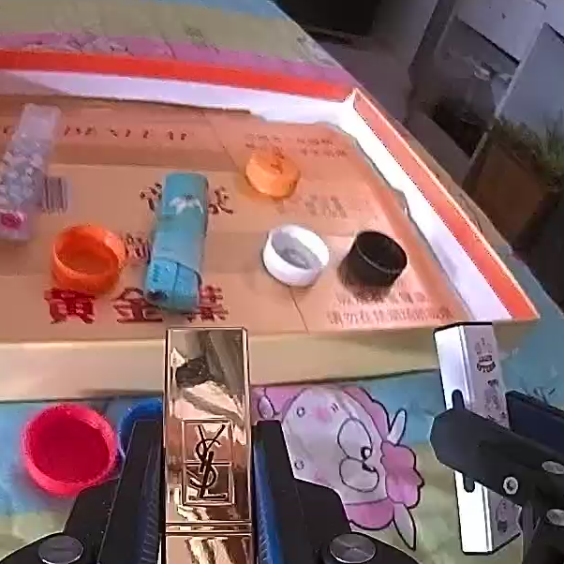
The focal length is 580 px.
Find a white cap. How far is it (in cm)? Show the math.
Location: (295, 256)
Opposite edges: (265, 241), (323, 270)
Size in the image = √((323 − 265)² + (270 − 241)²) = 65 px
Real size ≈ 3.2 cm
Distance from the camera = focal length × real size / size in the image = 580 × 3.2 / 65 = 28.6 cm
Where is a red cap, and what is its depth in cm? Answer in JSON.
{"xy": [69, 449], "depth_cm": 18.1}
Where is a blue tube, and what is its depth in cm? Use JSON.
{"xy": [176, 245], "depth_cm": 24.9}
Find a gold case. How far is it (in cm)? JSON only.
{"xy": [206, 451], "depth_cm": 10.7}
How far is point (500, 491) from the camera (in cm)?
14.5
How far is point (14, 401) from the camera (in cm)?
19.0
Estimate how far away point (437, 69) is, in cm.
161.1
